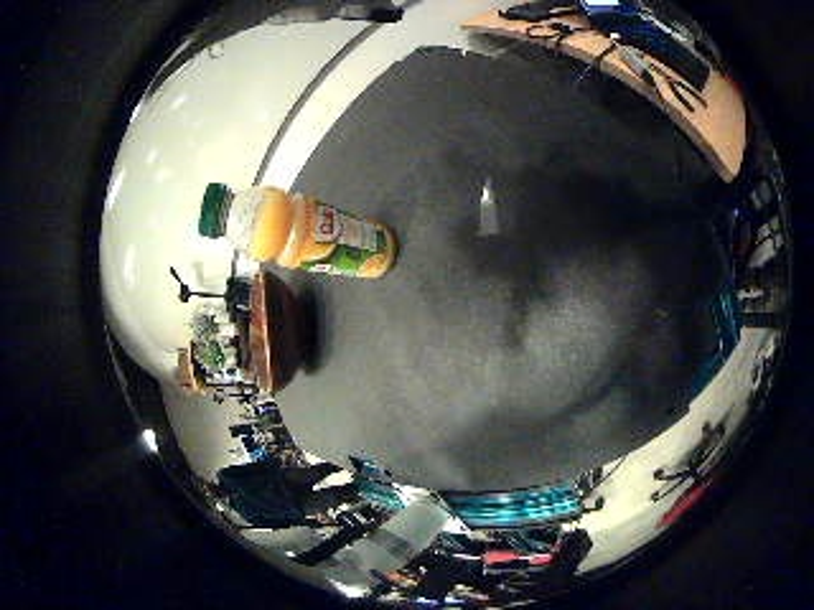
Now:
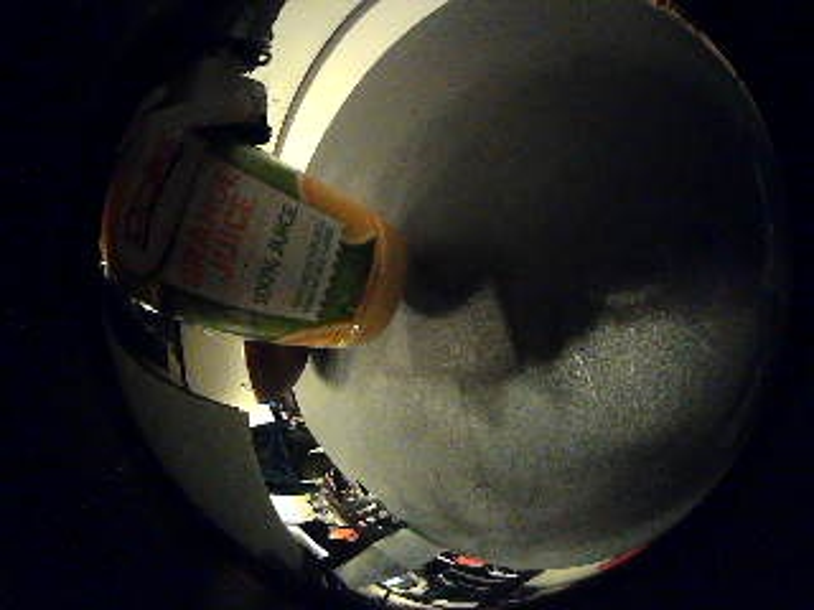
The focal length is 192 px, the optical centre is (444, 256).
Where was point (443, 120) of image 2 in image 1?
[364, 203]
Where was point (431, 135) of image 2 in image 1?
[359, 211]
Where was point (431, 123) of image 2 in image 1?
[359, 204]
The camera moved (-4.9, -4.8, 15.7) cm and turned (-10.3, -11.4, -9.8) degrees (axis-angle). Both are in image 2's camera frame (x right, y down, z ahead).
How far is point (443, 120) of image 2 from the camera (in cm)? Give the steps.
Same point in image 1: (364, 203)
Lens distortion: too large to triangulate
Estimated depth ≈ 13.0 cm
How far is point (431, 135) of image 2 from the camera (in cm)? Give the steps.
Same point in image 1: (359, 211)
Lens distortion: too large to triangulate
Estimated depth ≈ 13.6 cm
